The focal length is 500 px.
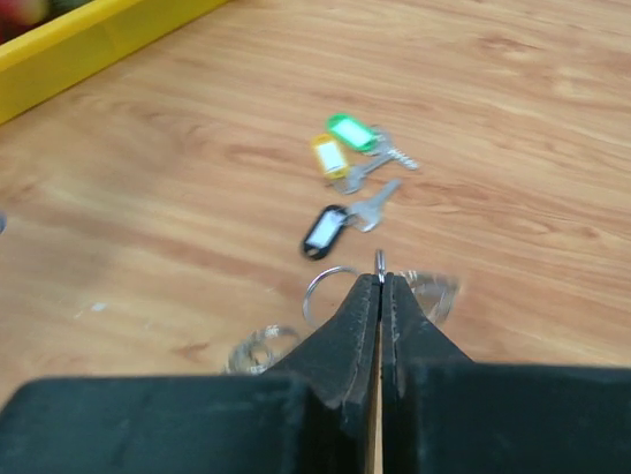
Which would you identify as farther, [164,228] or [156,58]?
[156,58]

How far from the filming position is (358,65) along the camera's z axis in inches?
17.60

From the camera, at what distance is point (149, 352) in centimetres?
33.7

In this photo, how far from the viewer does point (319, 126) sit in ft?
1.364

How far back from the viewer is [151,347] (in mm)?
338

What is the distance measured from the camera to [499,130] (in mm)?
398

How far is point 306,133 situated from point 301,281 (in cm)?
13.3

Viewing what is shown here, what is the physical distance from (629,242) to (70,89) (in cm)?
48.0

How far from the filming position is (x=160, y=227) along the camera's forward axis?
382 millimetres

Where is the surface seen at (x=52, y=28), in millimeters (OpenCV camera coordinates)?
(-201, -161, 404)

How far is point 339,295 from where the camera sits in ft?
1.124

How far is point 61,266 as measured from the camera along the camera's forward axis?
14.73 inches

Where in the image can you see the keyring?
(380,261)

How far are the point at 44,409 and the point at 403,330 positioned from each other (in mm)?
71

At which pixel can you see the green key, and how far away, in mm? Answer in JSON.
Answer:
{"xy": [351, 132], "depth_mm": 403}

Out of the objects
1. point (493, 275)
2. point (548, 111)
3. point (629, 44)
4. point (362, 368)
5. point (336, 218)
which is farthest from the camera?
point (629, 44)

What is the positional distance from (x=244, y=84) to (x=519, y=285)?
0.948 feet

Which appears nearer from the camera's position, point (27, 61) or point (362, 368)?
point (362, 368)

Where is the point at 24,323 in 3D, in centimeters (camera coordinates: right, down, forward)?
(-19.1, 5.7, 35.6)
